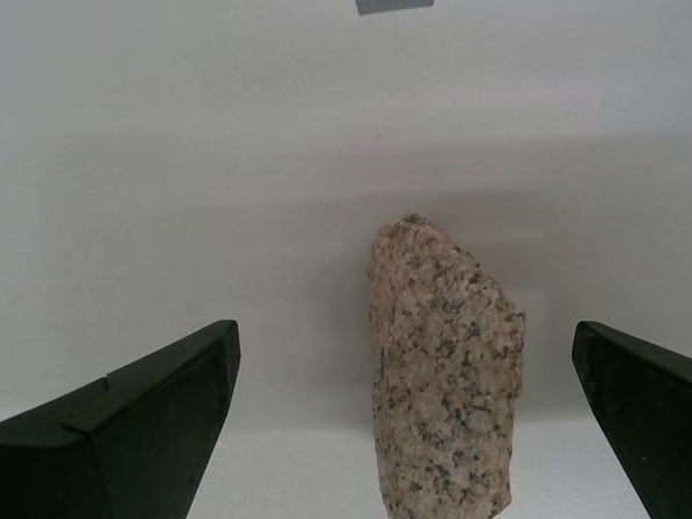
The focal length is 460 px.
**Question:** What distance separates point column 686, row 402 from the camera? A rough figure will do.
**Answer:** About 7 centimeters.

**Question:** How far away does point column 691, row 394 sit from the point where this was shot? A rough figure will do.
**Answer:** About 7 centimeters.

**Question:** If I'm looking through this camera, how far away is point column 6, row 433? A rough figure will do.
**Answer:** About 6 centimeters.

**Question:** Distance of point column 581, row 402 from the lens? A rough figure will do.
**Answer:** About 12 centimeters.

**Question:** How far back from the lens is point column 141, row 355? A rough figure will do.
**Answer:** About 13 centimeters.

**Question:** How far is point column 686, row 402 to point column 141, row 355? A rough figure will do.
**Answer:** About 13 centimeters.

